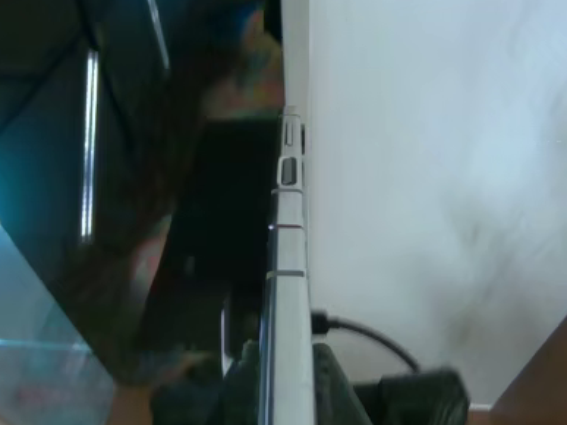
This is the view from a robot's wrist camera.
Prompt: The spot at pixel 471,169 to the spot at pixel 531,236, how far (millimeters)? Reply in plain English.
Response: They're about 136 mm apart.

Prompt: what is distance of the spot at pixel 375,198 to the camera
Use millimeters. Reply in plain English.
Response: I'd estimate 522 mm.

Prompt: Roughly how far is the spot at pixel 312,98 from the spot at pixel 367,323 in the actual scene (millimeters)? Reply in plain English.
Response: Roughly 417 mm.

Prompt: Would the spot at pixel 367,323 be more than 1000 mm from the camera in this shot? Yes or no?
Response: no

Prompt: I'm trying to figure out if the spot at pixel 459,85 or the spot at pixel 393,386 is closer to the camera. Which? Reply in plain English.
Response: The spot at pixel 393,386 is in front.

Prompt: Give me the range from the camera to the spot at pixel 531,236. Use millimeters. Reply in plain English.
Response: About 538 mm from the camera.

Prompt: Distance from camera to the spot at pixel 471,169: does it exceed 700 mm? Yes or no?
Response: no

